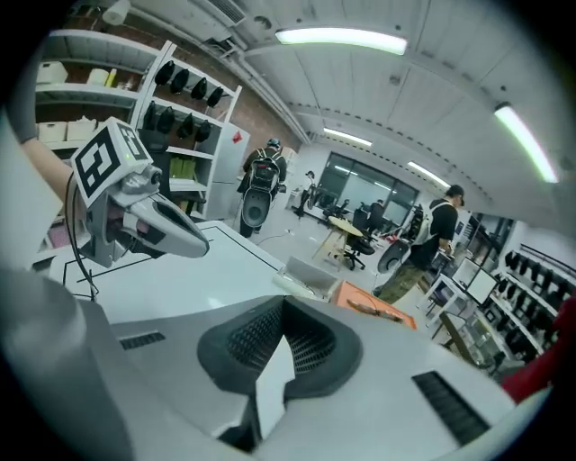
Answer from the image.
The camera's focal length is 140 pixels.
Estimate the camera's range to the spot at (350, 164).

4.42 m

Estimate the camera's range to the spot at (264, 137).

3.03 m

between the spot at (220, 167) and the spot at (293, 221) which is further from camera

the spot at (293, 221)

